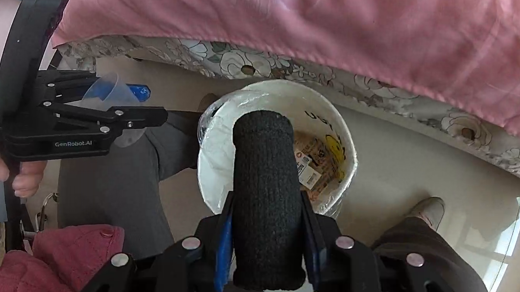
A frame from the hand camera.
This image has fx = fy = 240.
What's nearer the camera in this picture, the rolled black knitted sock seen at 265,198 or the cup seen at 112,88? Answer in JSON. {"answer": "rolled black knitted sock"}
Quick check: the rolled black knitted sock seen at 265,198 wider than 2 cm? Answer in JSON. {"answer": true}
